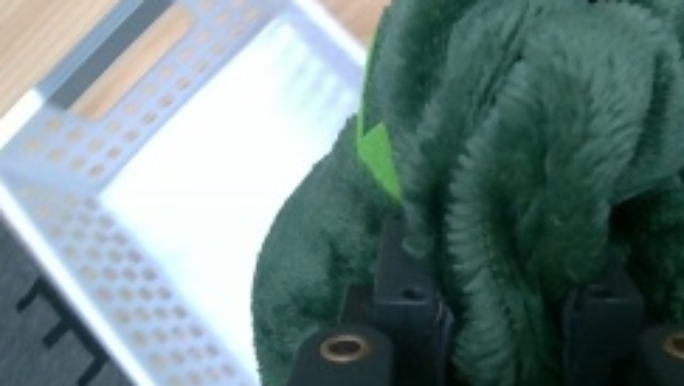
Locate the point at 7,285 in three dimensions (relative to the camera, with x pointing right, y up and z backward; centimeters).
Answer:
(-56.8, -16.1, -111.7)

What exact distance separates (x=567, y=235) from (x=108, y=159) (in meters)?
0.334

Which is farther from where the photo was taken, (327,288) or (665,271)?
(327,288)

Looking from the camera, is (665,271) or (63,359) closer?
(665,271)

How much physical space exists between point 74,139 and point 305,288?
26.9 cm

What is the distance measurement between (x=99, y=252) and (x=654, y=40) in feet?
1.006

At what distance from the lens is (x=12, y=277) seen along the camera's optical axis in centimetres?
111.7

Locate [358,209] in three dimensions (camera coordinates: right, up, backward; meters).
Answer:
(0.003, -0.003, -0.111)

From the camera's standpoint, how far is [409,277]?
0.081 meters

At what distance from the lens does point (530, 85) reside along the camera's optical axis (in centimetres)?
7.4

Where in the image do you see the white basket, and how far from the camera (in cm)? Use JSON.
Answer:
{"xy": [144, 147], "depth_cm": 38.0}

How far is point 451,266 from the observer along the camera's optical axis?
0.272ft

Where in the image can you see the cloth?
[612,201]

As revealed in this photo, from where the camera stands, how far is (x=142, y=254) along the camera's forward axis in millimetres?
362

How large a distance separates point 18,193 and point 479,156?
29.6 cm

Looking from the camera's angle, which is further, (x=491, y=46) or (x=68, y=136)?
(x=68, y=136)

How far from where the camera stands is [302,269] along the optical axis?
0.115 m

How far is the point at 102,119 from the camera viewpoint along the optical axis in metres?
0.347

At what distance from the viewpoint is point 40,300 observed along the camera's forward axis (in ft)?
3.589
